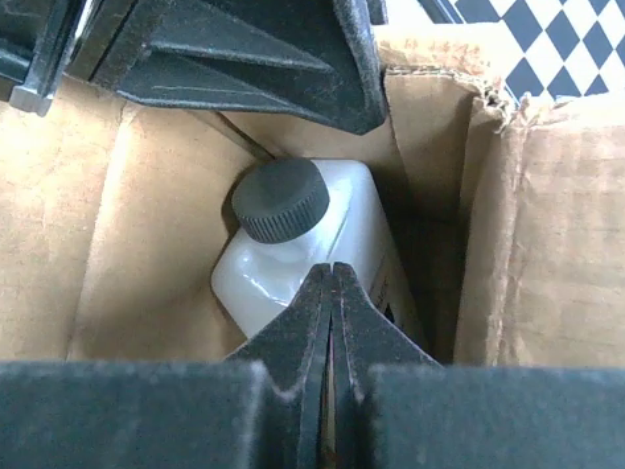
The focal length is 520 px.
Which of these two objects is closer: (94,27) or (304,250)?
(94,27)

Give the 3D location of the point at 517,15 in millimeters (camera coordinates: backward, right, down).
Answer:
(-406, 168, -179)

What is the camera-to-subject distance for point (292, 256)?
0.548ft

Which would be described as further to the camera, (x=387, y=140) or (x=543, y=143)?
(x=387, y=140)

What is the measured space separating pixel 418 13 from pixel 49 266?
34.0 cm

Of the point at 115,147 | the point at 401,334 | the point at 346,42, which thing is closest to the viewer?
the point at 401,334

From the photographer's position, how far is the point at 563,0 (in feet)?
1.421

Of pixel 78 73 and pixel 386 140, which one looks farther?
pixel 386 140

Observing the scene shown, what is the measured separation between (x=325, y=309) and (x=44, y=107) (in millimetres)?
69

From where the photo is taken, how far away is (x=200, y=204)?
182 millimetres

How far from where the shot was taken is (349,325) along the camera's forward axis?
3.84 inches

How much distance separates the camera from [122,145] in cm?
15.1

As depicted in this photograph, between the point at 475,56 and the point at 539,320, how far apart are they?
0.213 ft

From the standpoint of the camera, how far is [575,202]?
0.363 feet

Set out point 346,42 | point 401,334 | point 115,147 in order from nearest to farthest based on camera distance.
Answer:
point 401,334 < point 346,42 < point 115,147

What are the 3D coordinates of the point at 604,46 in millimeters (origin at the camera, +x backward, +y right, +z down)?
(-460, 272, -175)

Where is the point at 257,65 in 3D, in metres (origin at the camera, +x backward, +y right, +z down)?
(-0.129, -0.014, -0.042)

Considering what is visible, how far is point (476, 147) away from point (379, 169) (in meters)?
0.054

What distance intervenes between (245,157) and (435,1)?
0.836 ft

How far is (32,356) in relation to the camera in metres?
0.135

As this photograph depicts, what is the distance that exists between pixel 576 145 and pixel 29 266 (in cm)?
13.2

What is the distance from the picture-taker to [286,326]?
9.8 cm

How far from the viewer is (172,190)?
170mm
